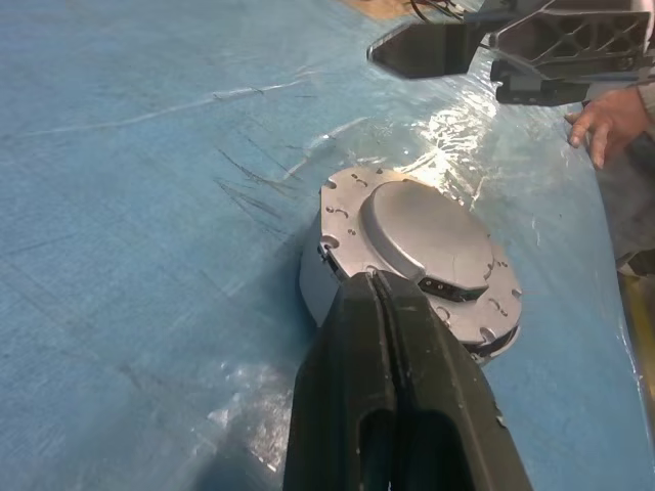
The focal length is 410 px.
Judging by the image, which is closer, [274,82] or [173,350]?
[173,350]

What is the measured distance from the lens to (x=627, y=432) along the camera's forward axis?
193mm

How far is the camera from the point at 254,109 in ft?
0.836

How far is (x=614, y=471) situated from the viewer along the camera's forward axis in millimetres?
172

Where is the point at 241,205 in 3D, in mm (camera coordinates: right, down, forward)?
(-42, -20, 192)

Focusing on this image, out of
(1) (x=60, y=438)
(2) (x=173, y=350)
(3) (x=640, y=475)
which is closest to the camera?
(1) (x=60, y=438)

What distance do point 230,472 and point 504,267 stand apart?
12.7cm

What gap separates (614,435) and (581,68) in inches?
6.48

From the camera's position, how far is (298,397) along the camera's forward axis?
62 mm

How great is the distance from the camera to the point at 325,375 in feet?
0.202

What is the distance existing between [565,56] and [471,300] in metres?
0.094

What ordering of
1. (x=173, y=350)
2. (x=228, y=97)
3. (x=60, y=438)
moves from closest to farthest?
(x=60, y=438) → (x=173, y=350) → (x=228, y=97)

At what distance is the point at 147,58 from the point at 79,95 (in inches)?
2.49

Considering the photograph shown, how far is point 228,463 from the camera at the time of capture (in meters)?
0.116

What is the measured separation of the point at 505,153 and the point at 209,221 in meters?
0.314

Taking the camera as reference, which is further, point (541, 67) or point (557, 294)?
point (557, 294)

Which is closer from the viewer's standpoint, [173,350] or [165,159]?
[173,350]

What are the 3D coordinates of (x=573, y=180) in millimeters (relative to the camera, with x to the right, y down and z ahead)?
(257, -71, 422)

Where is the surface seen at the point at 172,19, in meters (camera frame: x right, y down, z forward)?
(-0.113, -0.166, 0.291)

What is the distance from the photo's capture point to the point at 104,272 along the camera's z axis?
0.463 ft

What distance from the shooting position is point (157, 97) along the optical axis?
222 millimetres

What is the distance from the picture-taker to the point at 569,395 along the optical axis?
0.193m

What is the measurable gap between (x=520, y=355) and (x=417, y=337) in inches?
6.13
